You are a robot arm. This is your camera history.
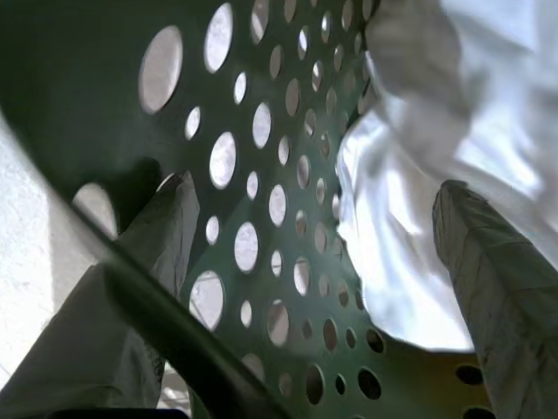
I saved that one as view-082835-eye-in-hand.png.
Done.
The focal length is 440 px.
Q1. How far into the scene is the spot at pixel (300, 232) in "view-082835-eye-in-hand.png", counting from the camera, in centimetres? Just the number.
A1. 25.1

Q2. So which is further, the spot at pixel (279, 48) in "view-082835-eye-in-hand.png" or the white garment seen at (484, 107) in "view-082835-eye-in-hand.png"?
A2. white garment seen at (484, 107) in "view-082835-eye-in-hand.png"

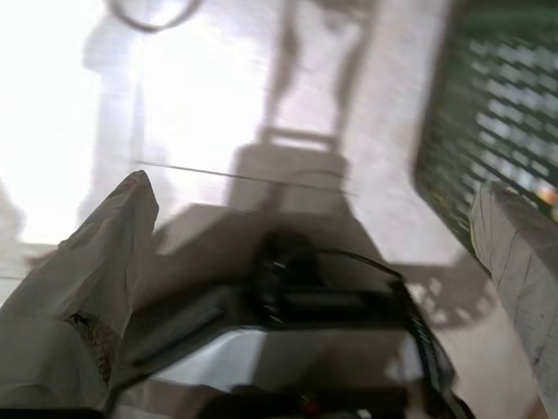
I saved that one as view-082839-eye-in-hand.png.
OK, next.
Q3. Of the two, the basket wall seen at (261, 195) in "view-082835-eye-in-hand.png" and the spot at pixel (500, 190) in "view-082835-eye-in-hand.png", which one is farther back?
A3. spot at pixel (500, 190) in "view-082835-eye-in-hand.png"

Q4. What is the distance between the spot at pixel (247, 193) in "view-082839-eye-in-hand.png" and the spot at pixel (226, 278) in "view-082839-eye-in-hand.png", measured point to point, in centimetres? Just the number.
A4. 14.5

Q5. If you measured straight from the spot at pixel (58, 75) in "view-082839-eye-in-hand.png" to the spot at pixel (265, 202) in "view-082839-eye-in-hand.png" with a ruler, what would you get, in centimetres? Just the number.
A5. 32.6

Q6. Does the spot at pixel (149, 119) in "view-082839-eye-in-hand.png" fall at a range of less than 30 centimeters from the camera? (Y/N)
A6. N.

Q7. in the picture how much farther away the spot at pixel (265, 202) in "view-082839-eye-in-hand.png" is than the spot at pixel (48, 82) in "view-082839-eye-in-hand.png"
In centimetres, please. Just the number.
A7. 15.5

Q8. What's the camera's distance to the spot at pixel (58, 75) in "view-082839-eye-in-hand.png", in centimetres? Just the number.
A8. 52.2

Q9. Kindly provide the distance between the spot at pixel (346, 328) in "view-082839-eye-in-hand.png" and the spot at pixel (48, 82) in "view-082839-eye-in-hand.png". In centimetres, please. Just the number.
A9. 45.7

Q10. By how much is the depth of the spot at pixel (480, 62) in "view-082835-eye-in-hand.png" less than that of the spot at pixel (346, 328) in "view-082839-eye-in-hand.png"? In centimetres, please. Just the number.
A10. 23.7

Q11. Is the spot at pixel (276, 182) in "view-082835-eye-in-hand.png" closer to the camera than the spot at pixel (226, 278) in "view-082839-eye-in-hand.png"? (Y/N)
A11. Y.

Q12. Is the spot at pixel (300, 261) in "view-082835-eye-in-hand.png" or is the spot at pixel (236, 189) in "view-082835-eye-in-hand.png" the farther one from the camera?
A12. spot at pixel (300, 261) in "view-082835-eye-in-hand.png"

